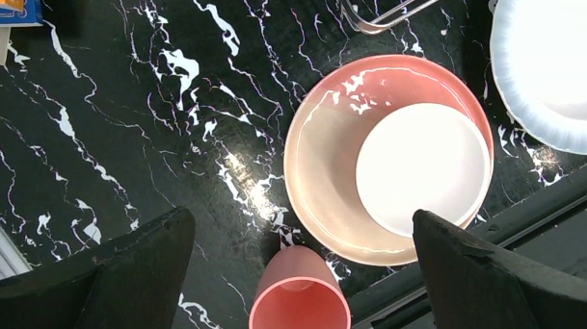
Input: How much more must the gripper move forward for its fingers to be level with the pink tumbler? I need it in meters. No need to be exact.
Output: 0.03 metres
